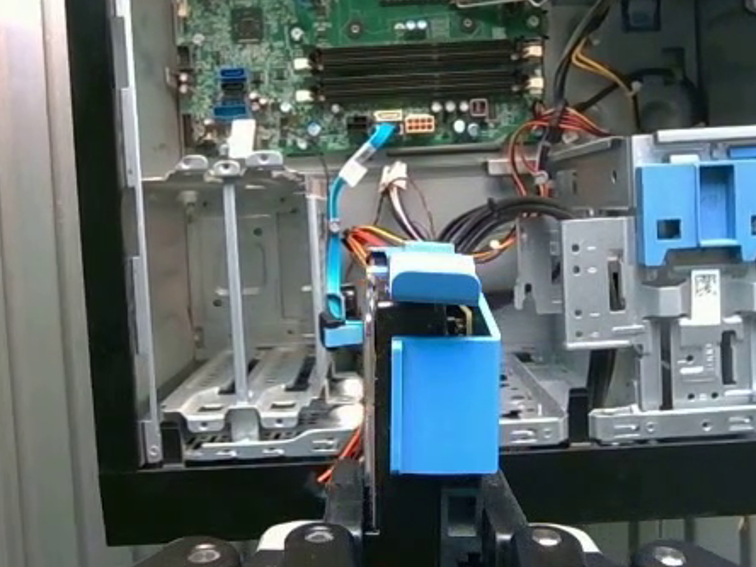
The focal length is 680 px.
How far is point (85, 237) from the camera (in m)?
0.296
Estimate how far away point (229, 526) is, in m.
0.303
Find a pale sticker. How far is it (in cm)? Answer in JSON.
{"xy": [704, 280], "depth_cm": 30.8}
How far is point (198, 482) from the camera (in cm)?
30.2
